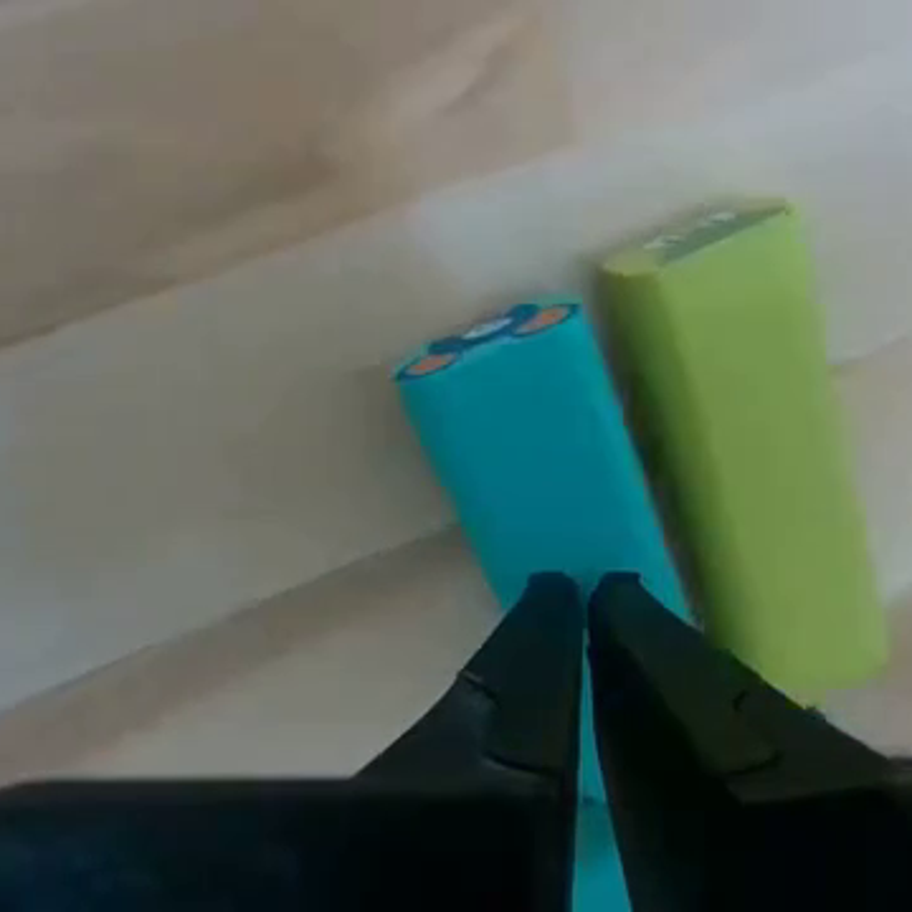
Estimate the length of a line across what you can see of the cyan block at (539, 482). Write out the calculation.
True size ≈ 2.4 cm
Opposite edges: (458, 513), (634, 448)
Size in the image = √((634 - 458)² + (513 - 448)²) = 188 px
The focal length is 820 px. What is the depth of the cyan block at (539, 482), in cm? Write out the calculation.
Distance = focal length · true size / size in the image = 820 · 2.4 / 188 = 10.5 cm
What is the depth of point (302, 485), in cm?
11.3
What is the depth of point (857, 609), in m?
0.130
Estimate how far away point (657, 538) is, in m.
0.111
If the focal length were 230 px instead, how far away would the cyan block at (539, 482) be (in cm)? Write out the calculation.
Distance = focal length · true size / size in the image = 230 · 2.4 / 188 = 2.9 cm
